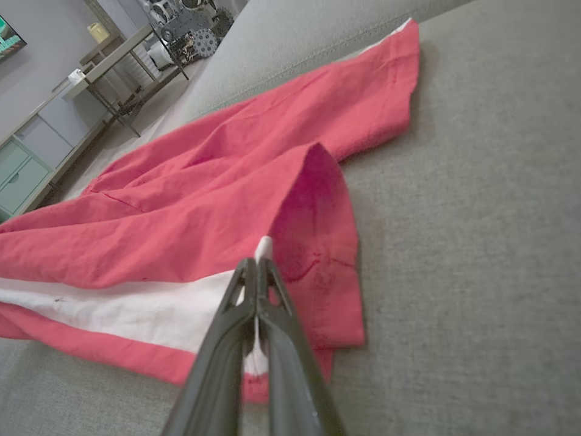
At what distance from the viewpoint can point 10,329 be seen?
18.9 cm

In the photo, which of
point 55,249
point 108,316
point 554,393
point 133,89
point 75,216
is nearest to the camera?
point 554,393

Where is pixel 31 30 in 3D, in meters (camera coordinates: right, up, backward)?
(-2.121, 1.557, -2.277)

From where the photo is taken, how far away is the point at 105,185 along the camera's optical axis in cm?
27.6

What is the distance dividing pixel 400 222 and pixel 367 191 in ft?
0.087

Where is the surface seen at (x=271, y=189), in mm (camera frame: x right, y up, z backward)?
(-9, 14, -147)

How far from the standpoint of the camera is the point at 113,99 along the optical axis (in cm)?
261.5

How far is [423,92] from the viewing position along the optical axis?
0.188 metres

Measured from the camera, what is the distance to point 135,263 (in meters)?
0.162

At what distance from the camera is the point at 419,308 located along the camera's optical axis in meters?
0.110

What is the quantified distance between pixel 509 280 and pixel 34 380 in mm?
290

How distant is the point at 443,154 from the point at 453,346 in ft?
0.291

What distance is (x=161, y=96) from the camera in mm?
2469

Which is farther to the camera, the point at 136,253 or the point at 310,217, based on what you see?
the point at 136,253

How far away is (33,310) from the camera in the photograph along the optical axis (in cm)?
18.1

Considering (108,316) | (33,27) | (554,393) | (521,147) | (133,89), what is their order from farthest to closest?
(133,89), (33,27), (108,316), (521,147), (554,393)

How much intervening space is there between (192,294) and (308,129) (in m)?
0.124

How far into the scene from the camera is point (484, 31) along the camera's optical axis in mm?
208

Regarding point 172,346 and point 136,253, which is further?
point 136,253

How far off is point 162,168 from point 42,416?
0.669ft

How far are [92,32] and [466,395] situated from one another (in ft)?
11.335

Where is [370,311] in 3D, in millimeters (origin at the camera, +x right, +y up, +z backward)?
(30, -36, -117)

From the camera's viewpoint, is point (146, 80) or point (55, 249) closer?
point (55, 249)
